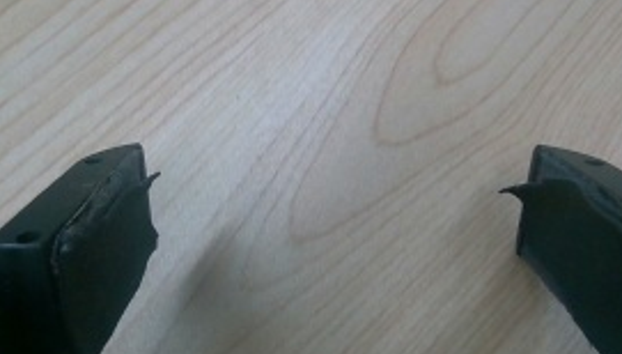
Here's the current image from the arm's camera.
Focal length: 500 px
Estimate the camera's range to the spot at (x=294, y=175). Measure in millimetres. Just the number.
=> 118
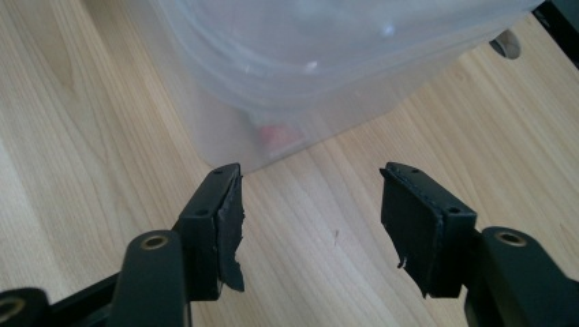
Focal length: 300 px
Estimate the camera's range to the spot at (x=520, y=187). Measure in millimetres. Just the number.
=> 255
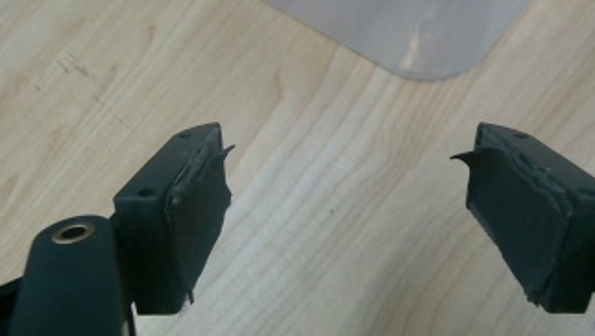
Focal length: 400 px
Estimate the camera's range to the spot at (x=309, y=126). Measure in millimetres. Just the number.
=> 183
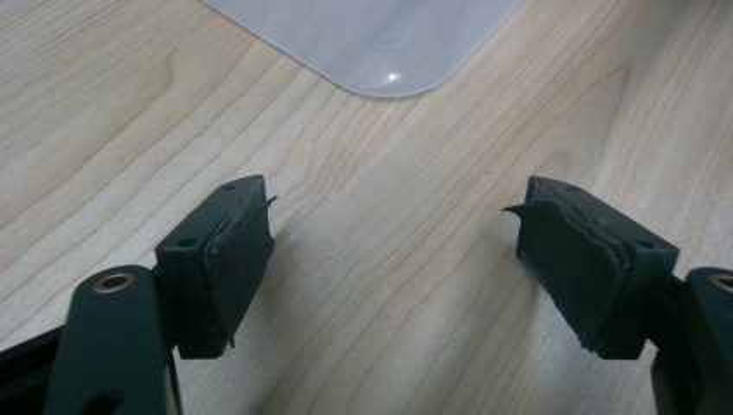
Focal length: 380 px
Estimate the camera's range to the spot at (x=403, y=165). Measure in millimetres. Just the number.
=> 116
